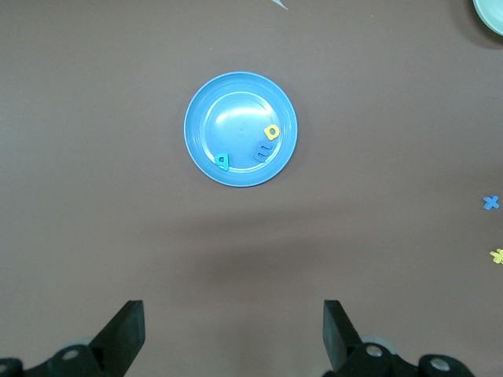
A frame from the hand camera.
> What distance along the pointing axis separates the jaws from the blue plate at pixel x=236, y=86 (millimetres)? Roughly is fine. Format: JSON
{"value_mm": 387}
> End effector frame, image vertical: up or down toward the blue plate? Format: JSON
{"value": "up"}
